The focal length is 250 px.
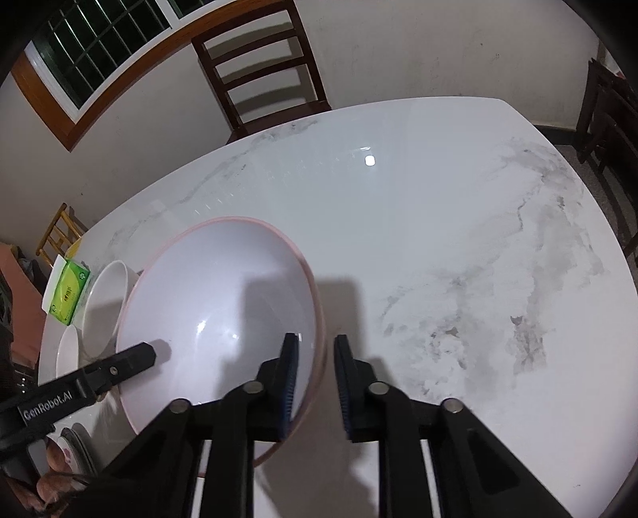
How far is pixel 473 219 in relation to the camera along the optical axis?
184 millimetres

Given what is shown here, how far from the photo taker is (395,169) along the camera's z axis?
0.235 metres

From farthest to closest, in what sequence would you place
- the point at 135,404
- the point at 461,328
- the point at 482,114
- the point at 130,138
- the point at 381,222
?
the point at 130,138
the point at 482,114
the point at 381,222
the point at 461,328
the point at 135,404

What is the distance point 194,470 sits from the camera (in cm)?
4.9

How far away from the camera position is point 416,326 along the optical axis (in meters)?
0.162

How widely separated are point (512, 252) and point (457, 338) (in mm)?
94

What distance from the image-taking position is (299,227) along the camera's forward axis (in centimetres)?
23.3

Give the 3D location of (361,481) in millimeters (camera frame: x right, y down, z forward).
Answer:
(32, 142, 121)

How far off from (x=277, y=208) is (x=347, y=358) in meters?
0.197

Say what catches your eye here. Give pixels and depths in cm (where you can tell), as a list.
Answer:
- wooden chair (263,68)
- marble table (439,239): 18.6 cm

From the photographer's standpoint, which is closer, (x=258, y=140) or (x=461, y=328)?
(x=461, y=328)

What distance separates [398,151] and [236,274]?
0.733 feet

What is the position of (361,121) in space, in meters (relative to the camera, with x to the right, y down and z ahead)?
(0.066, -0.219, 0.295)

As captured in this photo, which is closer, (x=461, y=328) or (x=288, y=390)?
(x=288, y=390)

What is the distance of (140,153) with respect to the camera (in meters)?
0.799

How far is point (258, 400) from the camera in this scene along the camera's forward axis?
2.84 inches

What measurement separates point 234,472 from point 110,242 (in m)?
0.535

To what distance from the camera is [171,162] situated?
88.9 cm
